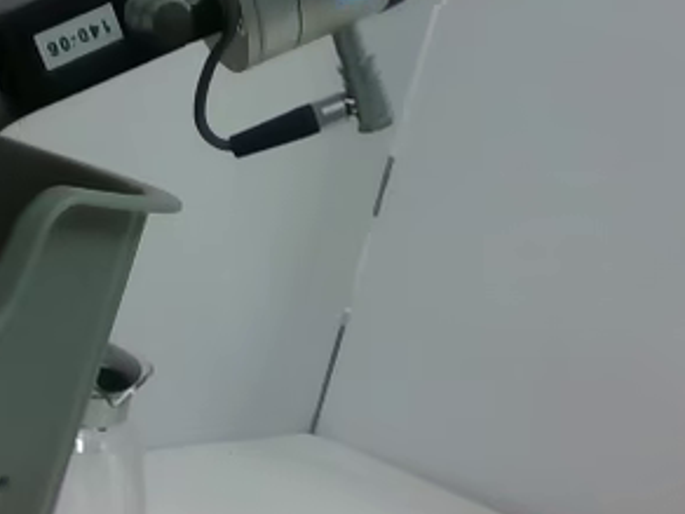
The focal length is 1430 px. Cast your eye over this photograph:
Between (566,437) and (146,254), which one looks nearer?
(146,254)

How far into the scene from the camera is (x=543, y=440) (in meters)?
0.96

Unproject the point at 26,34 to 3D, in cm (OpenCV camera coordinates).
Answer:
(-7.9, -5.6, 35.0)

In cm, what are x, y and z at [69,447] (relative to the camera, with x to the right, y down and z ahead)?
(-7.0, 4.9, 36.6)

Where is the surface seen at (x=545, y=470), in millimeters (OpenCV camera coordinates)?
(130, 139, 963)

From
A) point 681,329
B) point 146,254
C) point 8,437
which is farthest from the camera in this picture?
point 681,329

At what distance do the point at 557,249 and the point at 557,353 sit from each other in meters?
0.07

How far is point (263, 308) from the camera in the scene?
922mm

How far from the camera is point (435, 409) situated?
3.262ft

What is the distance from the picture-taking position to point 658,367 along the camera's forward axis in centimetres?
93.3

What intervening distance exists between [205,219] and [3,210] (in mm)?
418

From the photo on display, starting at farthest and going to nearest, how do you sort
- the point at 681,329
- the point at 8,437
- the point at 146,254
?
1. the point at 681,329
2. the point at 146,254
3. the point at 8,437

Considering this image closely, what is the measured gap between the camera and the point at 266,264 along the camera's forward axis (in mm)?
908

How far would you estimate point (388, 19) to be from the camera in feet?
3.10

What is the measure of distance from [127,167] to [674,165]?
36.3cm

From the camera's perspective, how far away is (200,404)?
891mm

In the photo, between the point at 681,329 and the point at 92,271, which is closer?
the point at 92,271

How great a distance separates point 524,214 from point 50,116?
1.253 feet

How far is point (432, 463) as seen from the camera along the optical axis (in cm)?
99.6

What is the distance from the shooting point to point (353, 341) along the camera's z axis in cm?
102.0

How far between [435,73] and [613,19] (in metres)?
0.12

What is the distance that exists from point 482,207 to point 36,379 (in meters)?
0.66

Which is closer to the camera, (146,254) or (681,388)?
(146,254)
